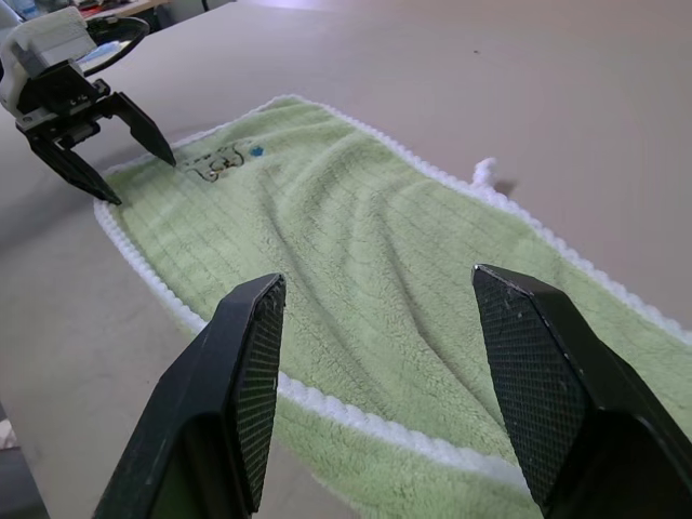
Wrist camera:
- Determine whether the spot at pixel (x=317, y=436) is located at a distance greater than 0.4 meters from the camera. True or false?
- false
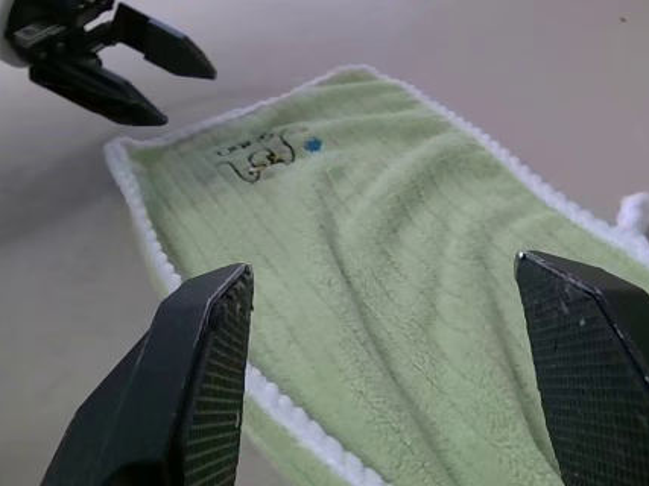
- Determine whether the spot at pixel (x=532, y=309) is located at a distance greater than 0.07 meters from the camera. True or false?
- true
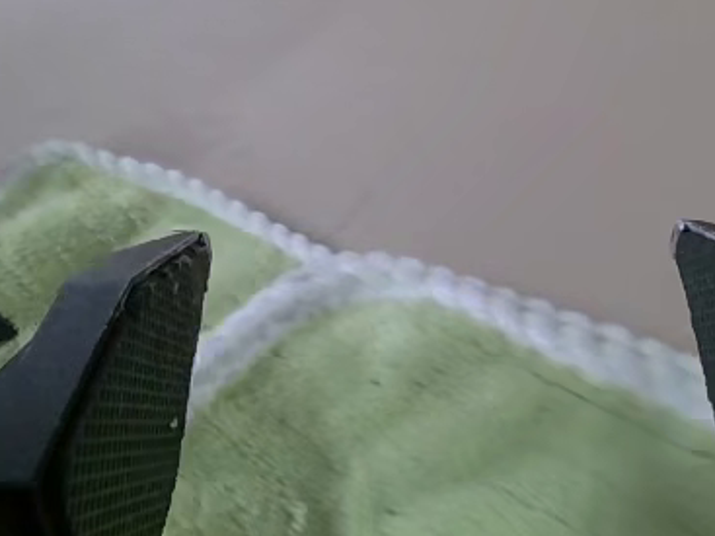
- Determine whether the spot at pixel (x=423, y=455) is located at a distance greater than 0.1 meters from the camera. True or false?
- true
